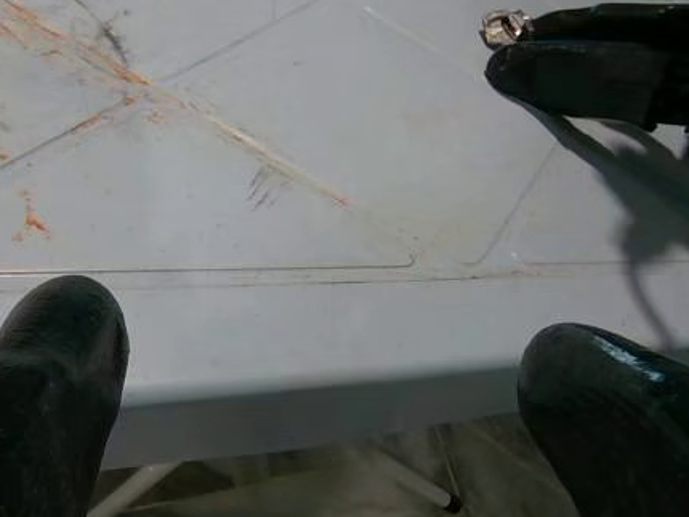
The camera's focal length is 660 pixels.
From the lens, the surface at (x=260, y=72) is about 9.2 in away.
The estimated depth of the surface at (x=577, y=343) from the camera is 3.7 in.
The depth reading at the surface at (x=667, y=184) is 11.5 in.
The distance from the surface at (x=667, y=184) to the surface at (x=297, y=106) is 6.6 in.
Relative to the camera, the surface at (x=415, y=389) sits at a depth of 7.1 in.
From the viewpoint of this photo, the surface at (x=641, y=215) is 10.6 in away.
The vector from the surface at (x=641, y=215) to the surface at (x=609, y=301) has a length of 2.3 in.
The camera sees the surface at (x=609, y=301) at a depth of 9.0 in.
